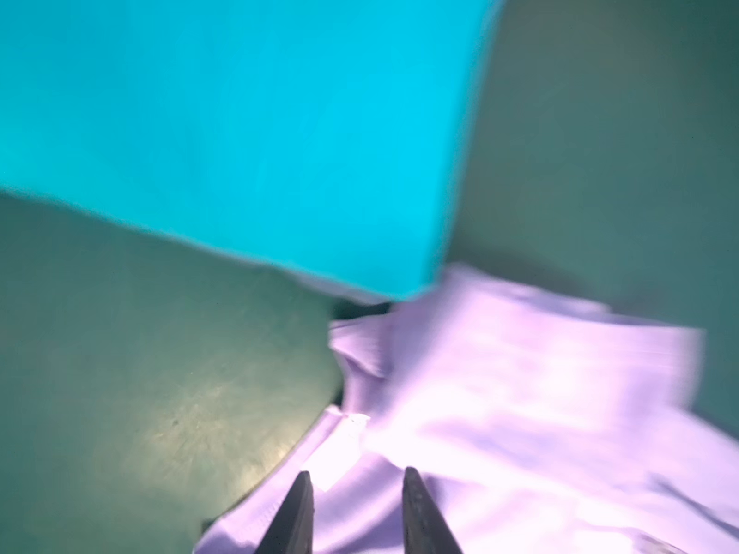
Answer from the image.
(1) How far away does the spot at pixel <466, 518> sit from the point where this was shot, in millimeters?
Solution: 183 millimeters
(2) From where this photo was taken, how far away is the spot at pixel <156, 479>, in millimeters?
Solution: 165 millimeters
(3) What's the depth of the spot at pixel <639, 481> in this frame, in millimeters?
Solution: 191 millimeters
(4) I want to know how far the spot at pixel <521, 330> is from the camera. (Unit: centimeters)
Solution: 15.7 centimeters
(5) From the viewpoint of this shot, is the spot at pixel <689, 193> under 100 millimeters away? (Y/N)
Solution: N
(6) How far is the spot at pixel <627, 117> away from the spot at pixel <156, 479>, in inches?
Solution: 12.7 inches
